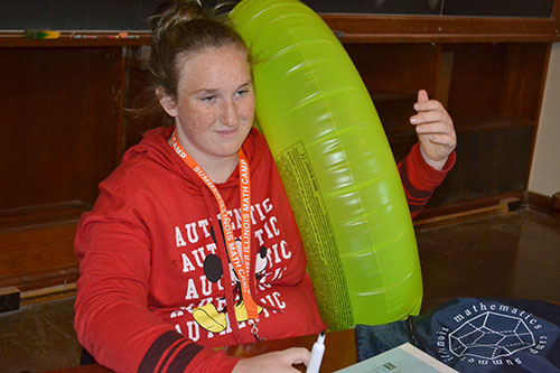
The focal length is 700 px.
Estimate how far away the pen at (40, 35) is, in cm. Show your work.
Edge pixels: (24, 34), (61, 34)
Real size parallel to the image plane ~ 11.7 cm
Size in pixels = 61 - 24 = 37 px
Distance from the camera = focal length * real size / size in pixels = 700 * 11.7 / 37 = 221.4 cm
